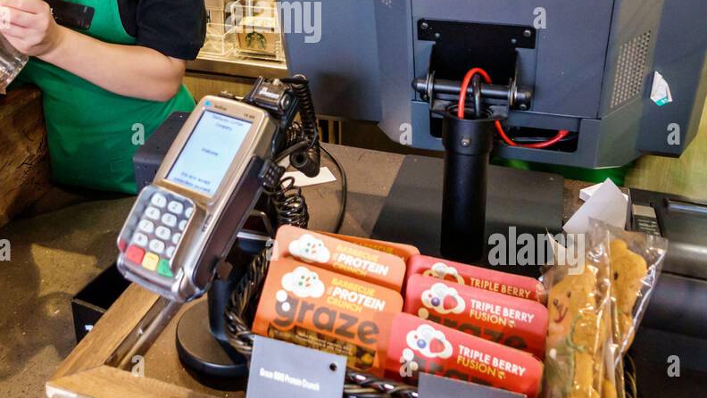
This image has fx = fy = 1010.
Out of the packaged cookie at (x=629, y=290) and the red cable at (x=497, y=123), which one is the farther away?
red cable
Which is further into the scene, the computer monitor at (x=509, y=12) or the card payment terminal at (x=198, y=198)?
computer monitor
1m — is point (x=208, y=152) closer than that to the camera?
yes
i need the depth for point (x=470, y=38)
I need it in meters. Number only.
0.885
